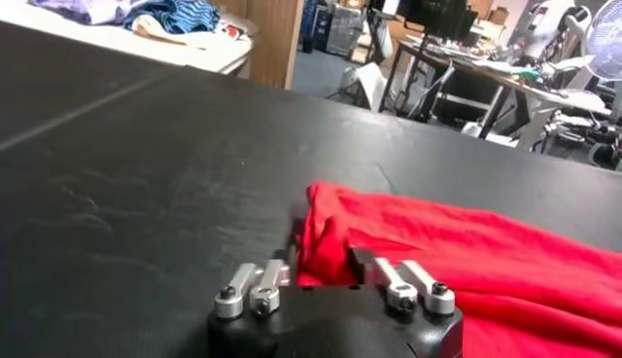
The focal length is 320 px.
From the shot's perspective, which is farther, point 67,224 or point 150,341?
point 67,224

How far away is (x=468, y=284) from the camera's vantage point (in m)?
0.230

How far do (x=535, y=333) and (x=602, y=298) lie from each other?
0.066 meters

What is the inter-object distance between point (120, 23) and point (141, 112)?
0.486m

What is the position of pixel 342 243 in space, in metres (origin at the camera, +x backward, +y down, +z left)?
(-0.241, 0.048, -0.023)

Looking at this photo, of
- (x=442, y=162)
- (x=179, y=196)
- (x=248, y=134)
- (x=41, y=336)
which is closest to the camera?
(x=41, y=336)

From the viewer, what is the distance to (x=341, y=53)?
18.932ft

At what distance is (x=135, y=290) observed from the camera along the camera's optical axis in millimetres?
173

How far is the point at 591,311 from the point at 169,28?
0.811 meters

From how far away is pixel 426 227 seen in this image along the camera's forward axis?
0.846 ft

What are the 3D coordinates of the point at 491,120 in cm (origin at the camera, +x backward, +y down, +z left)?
(-219.4, -41.4, -124.1)

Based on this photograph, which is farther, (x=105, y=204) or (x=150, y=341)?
(x=105, y=204)

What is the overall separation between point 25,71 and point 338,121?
15.94 inches

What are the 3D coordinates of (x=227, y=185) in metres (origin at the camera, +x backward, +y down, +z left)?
(-0.279, 0.004, 0.073)

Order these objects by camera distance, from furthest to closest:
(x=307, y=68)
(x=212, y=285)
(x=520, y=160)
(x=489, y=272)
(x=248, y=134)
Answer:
(x=307, y=68), (x=520, y=160), (x=248, y=134), (x=489, y=272), (x=212, y=285)

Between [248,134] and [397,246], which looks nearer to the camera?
[397,246]

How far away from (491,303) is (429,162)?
0.235 meters

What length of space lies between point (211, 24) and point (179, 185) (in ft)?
2.069

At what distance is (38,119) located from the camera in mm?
300

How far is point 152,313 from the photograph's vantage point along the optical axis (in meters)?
0.164

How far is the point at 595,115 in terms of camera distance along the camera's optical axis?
1.470 meters

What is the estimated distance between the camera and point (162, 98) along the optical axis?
1.341ft

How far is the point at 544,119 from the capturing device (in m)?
1.500
